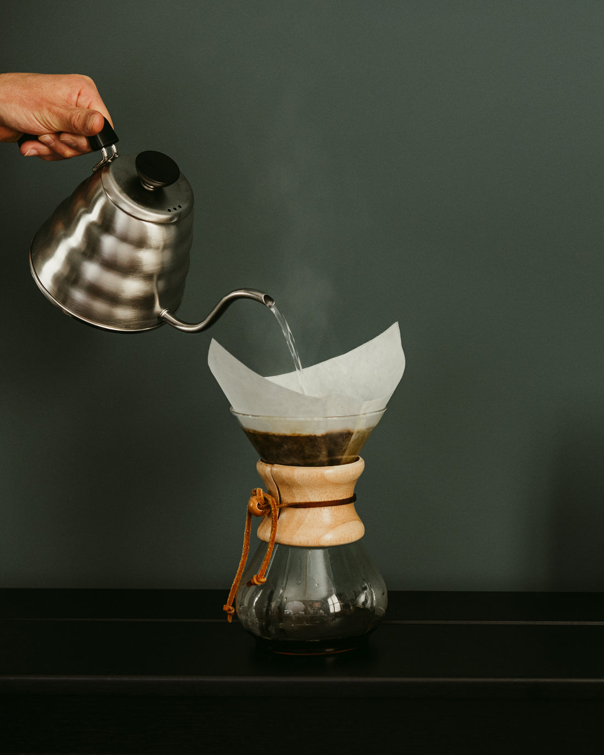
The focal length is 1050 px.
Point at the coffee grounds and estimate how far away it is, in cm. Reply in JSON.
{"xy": [309, 447], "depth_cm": 90.8}
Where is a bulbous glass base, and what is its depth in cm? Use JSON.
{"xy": [312, 598], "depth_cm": 89.7}
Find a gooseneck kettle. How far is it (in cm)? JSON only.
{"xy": [124, 244], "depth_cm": 90.9}
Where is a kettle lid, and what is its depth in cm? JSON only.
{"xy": [148, 186], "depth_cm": 90.2}
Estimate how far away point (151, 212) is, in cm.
90.6
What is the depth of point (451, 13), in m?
1.13
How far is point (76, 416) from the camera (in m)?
1.18
